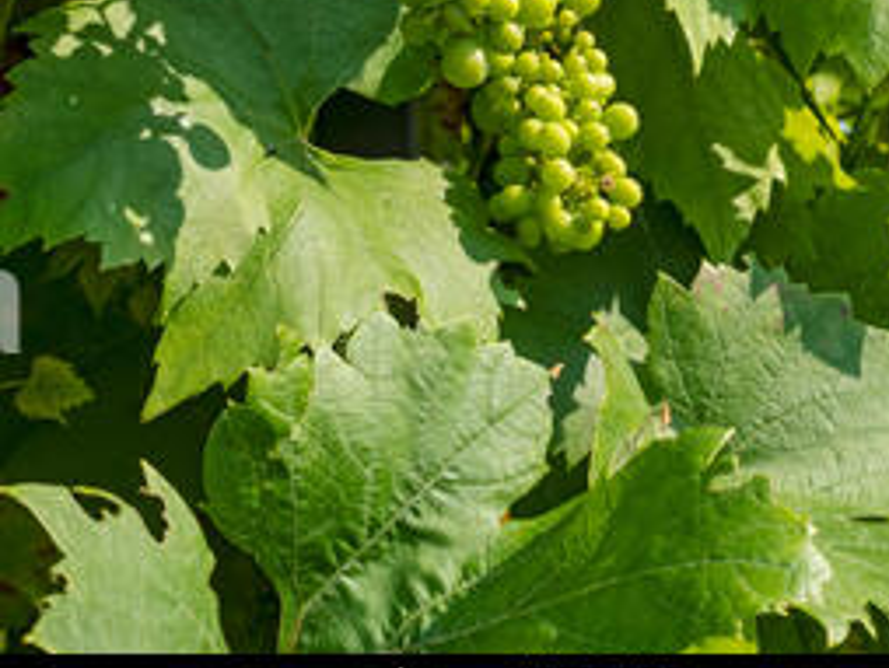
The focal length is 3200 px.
From the camera, the surface at <29, 456> is more distant than the vine leaf at <635, 564> by 222 mm.
Along the camera's viewing axis, the surface at <82, 452> is 1052 mm out.
From the lens, the surface at <50, 389> is about 1057 mm away.
The camera is separated from the surface at <152, 225> by 908 mm.
